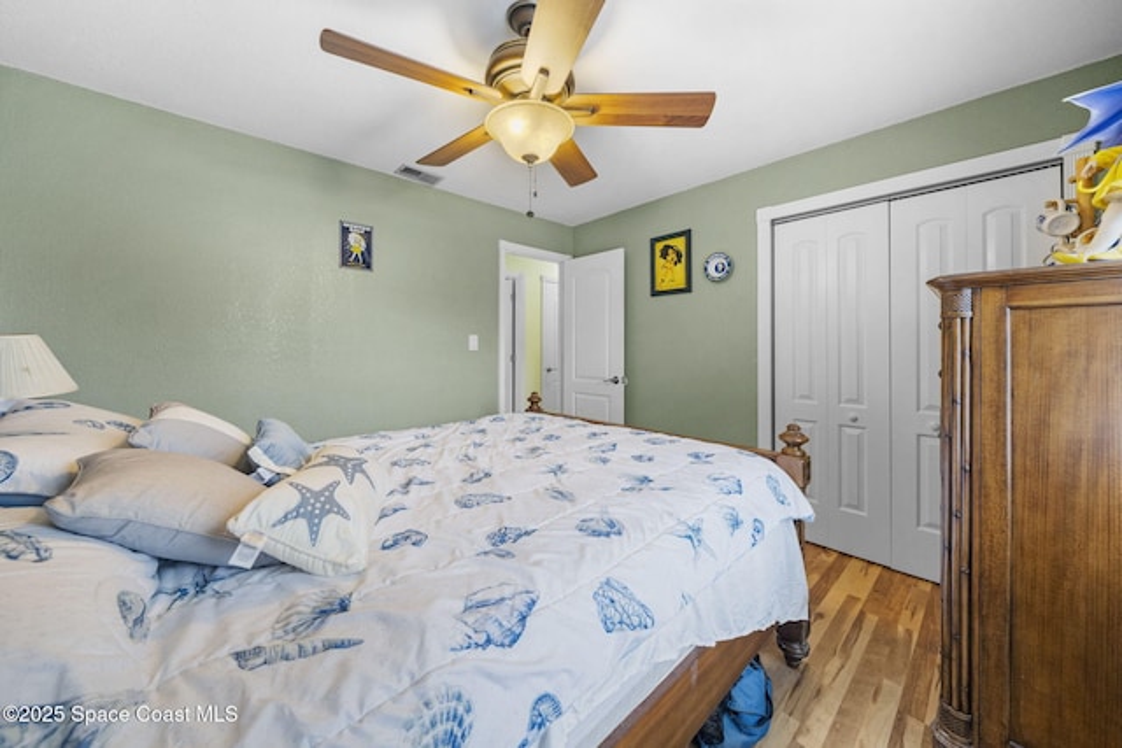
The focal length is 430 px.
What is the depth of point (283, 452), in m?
1.220
